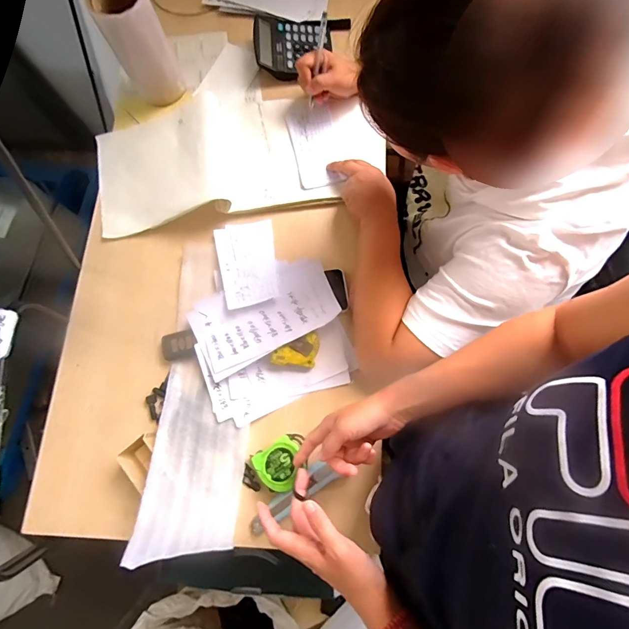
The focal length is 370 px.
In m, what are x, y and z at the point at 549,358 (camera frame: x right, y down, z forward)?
(0.226, 0.042, 0.352)

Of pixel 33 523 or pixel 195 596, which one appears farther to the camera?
pixel 195 596

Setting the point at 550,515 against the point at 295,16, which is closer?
the point at 550,515

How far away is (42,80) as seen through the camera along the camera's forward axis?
123.9cm

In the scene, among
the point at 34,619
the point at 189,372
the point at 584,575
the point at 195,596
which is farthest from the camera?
the point at 34,619

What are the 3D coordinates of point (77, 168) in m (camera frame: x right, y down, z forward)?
(-0.933, -0.577, 1.472)

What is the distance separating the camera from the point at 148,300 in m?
0.624

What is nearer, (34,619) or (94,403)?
(94,403)

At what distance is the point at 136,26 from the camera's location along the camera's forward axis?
54.4 cm

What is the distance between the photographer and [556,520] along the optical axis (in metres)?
0.176

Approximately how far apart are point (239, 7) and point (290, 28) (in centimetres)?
13.1

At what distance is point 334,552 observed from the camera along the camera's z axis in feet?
1.177

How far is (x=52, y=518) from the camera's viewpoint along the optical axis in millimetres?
536

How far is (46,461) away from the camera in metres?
0.553

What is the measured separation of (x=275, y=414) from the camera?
56.1 cm

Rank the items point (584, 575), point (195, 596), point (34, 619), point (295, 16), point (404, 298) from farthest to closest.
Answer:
1. point (34, 619)
2. point (195, 596)
3. point (295, 16)
4. point (404, 298)
5. point (584, 575)

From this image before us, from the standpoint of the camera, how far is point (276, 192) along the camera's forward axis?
633 millimetres

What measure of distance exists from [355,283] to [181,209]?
30.1 cm

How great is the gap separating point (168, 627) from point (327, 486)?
646mm

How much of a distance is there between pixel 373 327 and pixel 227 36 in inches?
25.19

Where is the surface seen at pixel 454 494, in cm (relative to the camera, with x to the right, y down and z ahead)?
(11.9, 15.1, 31.6)

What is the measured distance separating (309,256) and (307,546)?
39.8cm

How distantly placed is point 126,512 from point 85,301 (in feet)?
1.067
